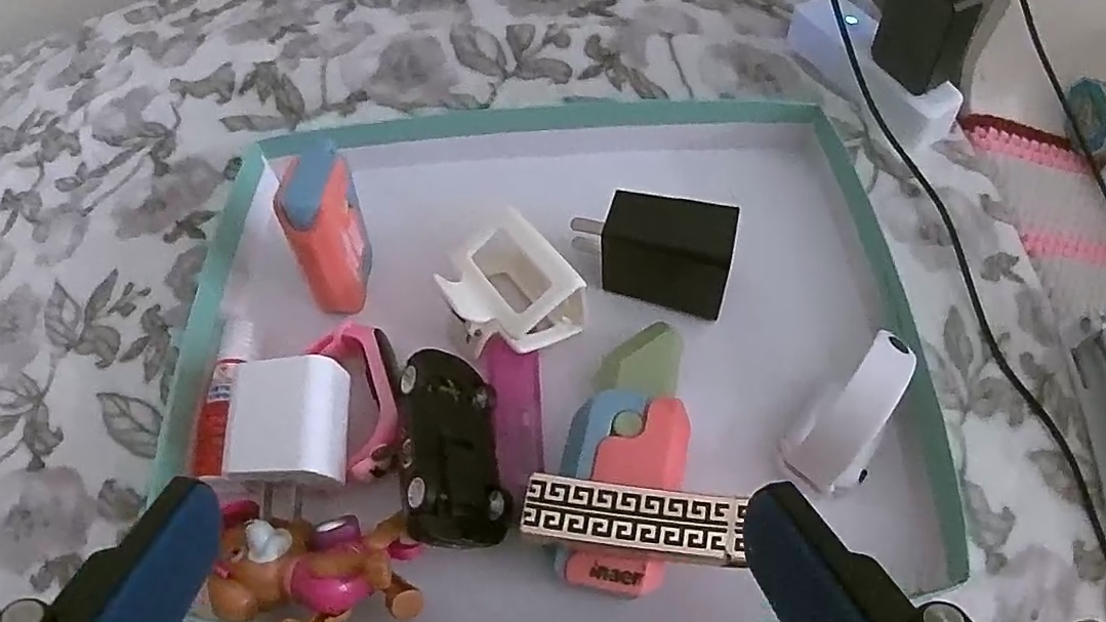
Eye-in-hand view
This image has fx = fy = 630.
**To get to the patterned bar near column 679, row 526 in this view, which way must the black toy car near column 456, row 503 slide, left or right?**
Right

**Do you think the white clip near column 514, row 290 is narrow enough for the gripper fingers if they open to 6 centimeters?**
Yep

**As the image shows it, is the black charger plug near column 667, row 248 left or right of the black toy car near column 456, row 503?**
Right

